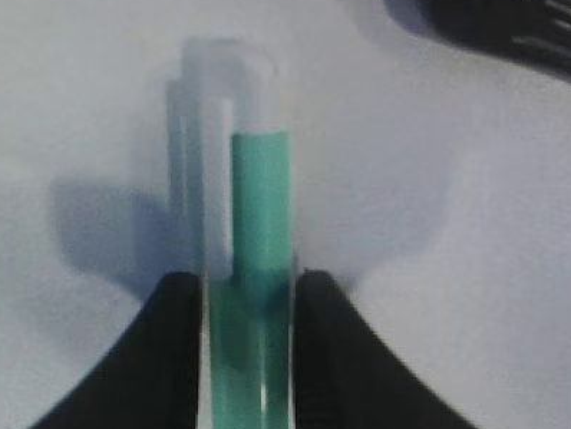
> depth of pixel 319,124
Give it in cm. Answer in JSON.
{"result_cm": 12.0}
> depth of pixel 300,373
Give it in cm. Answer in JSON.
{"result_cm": 11.1}
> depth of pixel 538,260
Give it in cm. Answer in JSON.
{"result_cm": 13.3}
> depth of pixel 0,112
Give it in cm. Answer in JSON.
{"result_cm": 11.2}
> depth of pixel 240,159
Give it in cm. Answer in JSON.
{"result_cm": 11.6}
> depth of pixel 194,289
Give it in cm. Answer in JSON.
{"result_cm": 11.1}
